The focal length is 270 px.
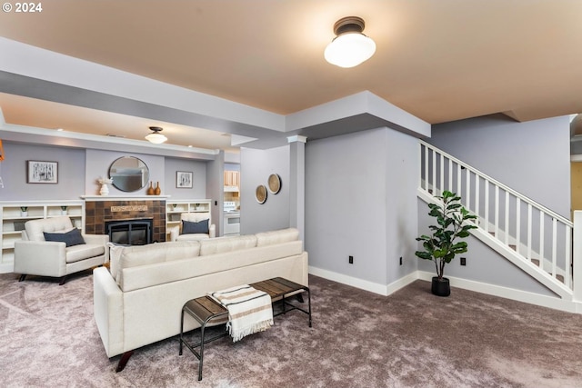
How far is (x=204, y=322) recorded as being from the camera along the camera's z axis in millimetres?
1956

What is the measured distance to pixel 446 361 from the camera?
216cm

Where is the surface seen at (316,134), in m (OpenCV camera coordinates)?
(0.39, -0.90, 4.12)

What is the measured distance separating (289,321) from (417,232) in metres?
2.68

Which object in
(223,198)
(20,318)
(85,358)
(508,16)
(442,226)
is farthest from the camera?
(223,198)

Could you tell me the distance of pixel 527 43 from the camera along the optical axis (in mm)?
2104

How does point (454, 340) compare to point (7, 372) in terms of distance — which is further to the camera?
point (454, 340)

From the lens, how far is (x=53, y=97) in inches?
102

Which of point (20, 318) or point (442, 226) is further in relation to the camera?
point (442, 226)

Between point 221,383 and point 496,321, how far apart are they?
9.19 ft

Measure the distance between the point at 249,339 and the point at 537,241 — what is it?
4389 mm

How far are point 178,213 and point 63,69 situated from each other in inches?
209

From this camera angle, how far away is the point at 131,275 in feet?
6.84

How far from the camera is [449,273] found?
4078 mm

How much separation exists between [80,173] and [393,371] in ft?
21.8

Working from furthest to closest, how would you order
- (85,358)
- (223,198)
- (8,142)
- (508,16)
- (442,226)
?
(223,198) > (8,142) > (442,226) > (85,358) > (508,16)

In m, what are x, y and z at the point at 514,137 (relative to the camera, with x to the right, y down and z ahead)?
(3.48, -0.88, 4.29)

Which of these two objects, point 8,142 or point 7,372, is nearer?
point 7,372

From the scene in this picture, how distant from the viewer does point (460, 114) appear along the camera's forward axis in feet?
12.7

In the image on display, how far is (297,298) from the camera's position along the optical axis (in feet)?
11.0

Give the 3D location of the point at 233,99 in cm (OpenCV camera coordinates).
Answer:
(-70, -115, 334)

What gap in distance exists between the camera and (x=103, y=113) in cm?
399

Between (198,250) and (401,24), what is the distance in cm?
241
